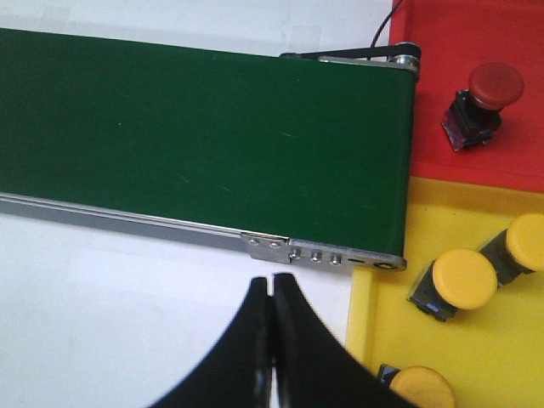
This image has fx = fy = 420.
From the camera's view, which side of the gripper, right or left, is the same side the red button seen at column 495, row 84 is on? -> right
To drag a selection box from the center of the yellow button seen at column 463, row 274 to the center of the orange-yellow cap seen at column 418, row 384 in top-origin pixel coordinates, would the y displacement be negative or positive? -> positive
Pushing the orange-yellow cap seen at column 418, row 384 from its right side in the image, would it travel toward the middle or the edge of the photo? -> the middle
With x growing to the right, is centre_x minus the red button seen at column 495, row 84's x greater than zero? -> no
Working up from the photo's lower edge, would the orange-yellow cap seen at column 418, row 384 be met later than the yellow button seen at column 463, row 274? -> no
